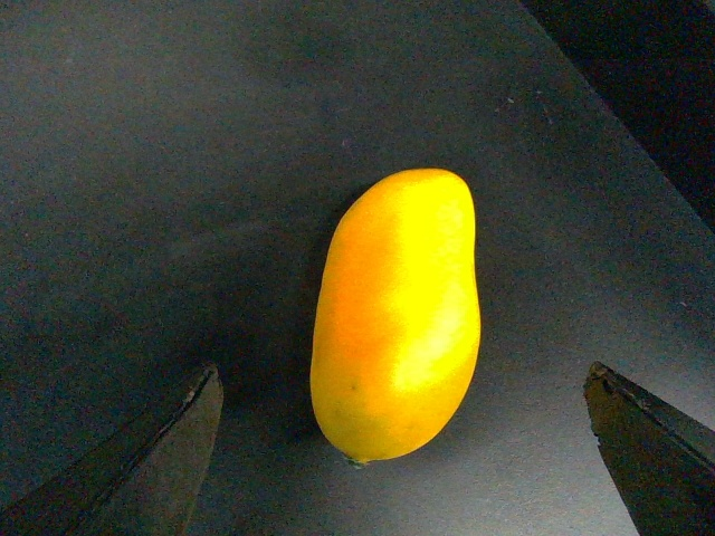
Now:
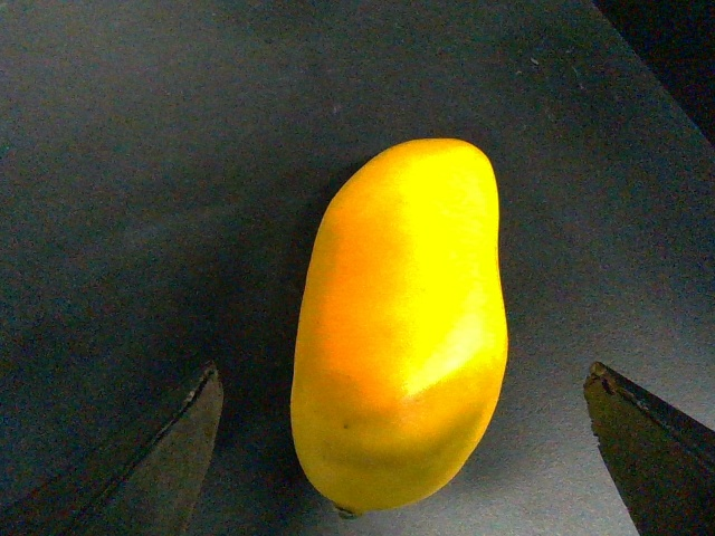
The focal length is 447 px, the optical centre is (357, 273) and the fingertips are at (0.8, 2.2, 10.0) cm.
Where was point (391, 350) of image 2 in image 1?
[388, 336]
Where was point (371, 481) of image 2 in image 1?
[373, 433]
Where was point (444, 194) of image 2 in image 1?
[429, 215]
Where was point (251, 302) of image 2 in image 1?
[276, 299]
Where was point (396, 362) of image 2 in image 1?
[391, 346]
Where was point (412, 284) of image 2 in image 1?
[404, 286]
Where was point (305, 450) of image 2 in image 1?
[321, 409]
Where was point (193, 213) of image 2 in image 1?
[227, 230]
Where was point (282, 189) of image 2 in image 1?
[300, 209]
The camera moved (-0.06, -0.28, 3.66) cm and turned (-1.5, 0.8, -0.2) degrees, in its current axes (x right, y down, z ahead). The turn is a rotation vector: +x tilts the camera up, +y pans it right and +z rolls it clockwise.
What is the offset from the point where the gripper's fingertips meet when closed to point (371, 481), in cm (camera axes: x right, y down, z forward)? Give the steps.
Same point in image 1: (373, 433)
Lens distortion: small
Without the rotation = (373, 433) rotated by (1.5, -0.8, 0.2) degrees = (366, 420)
Parallax in y = 420 − 481 = -61 px
Pixels from centre = 420 − 273 = 147 px
Depth = (focal length × move down − pixels from centre × move ahead) / parallax = (447 × (-0.28) − 147 × 3.66) / (-61) = (-125.16 − 538.02) / (-61) = -663.18 / (-61) = 10.9 cm
Right of the camera = (x − centre x) × depth / focal length = (371 − 357) × 10.9 / 447 = 0.3 cm
Down from the camera = (y − centre y) × depth / focal length = (481 − 273) × 10.9 / 447 = 5.1 cm
Offset = (right, down, depth) − fingertips = (0.3, 5.1, 10.9) − (0.8, 2.2, 10.0) = (-0.5, 2.9, 0.9) cm
Is that point where the fingertips would close? no
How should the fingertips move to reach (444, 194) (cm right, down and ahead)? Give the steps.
Same point in image 1: (429, 215)
Lens distortion: small
Without the rotation = (429, 215) rotated by (1.5, -0.8, 0.2) degrees = (423, 203)
Parallax in x = 423 − 444 = -21 px
Pixels from centre = 423 − 357 = 66 px
Depth = (focal length × move right − pixels from centre × move ahead) / parallax = (447 × (-0.06) − 66 × 3.66) / (-21) = (-26.82 − 241.56) / (-21) = -268.38 / (-21) = 12.8 cm
Right of the camera = (x − centre x) × depth / focal length = (444 − 357) × 12.8 / 447 = 2.5 cm
Down from the camera = (y − centre y) × depth / focal length = (194 − 273) × 12.8 / 447 = -2.3 cm
Offset = (right, down, depth) − fingertips = (2.5, -2.3, 12.8) − (0.8, 2.2, 10.0) = (1.7, -4.5, 2.8) cm
Is that point where the fingertips would close? no
